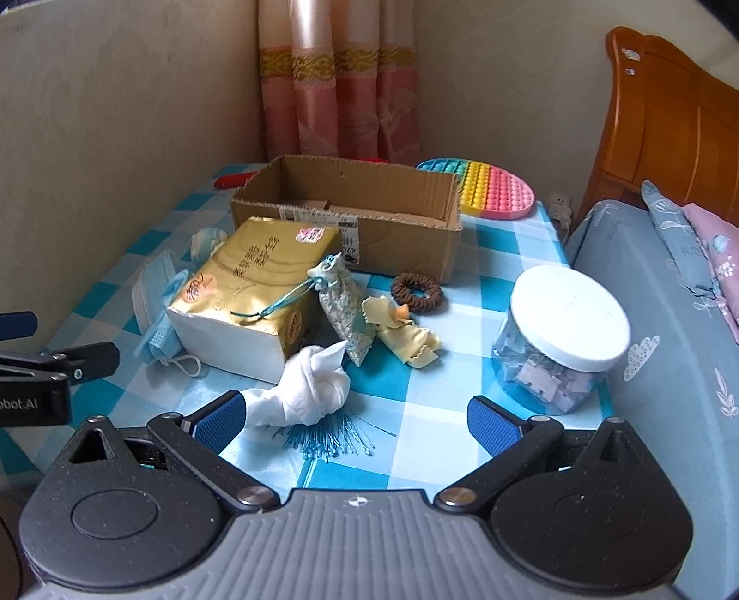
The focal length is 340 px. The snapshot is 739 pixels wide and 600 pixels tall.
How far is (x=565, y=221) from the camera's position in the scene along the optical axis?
1.073m

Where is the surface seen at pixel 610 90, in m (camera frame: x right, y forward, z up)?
(0.832, 0.716, 0.753)

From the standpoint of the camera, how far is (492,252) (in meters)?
0.382

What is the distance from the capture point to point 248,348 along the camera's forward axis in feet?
0.736

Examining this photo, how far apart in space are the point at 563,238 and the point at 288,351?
1.217m

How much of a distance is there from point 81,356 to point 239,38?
0.644 meters

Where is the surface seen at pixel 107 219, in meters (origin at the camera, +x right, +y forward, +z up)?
(-0.321, 0.338, 0.125)

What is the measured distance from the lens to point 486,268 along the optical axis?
35.7cm

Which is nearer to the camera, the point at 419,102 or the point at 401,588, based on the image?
the point at 401,588

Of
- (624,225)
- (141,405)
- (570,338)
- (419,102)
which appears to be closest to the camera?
(570,338)

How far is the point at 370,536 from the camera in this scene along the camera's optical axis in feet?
0.156

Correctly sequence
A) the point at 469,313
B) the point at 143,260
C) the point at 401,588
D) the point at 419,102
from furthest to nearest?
the point at 419,102 > the point at 143,260 > the point at 469,313 > the point at 401,588

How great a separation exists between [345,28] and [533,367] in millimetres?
651

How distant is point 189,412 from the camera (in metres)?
0.229

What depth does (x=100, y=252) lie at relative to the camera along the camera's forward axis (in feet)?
1.115

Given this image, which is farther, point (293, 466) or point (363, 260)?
point (363, 260)

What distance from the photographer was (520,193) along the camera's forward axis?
0.486m

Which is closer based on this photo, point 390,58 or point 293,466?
point 293,466

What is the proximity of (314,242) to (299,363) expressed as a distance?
0.109 metres

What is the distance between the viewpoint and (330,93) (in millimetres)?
516

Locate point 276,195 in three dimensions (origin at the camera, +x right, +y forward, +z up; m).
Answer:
(-0.107, 0.414, 0.157)

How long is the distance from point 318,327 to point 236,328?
0.084 metres

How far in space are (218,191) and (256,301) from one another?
367mm
